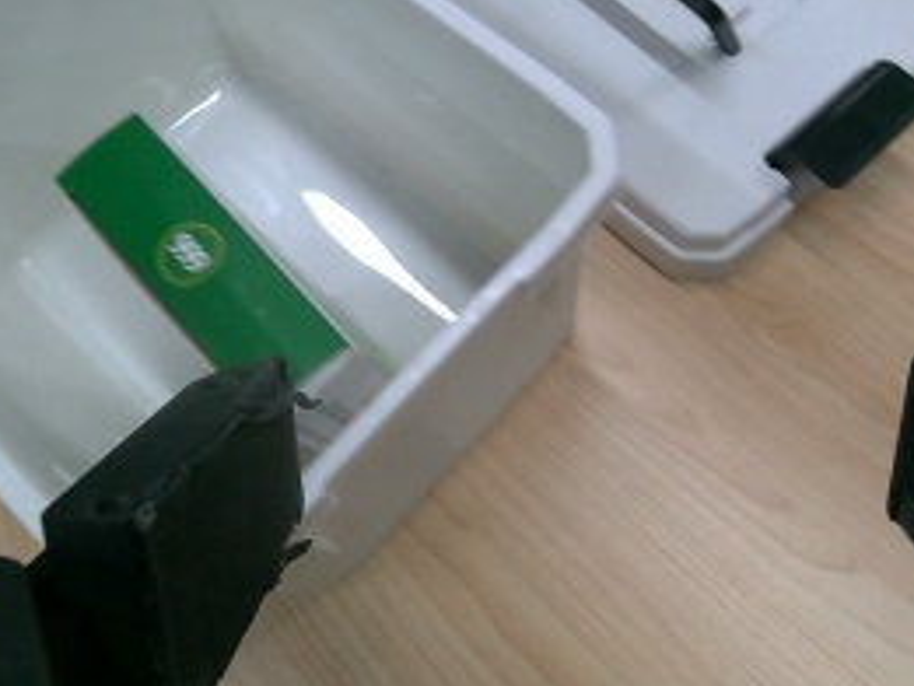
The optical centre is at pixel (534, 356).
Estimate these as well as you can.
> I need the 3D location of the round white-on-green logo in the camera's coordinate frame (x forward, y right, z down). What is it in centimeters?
18.7, -8.4, -2.8
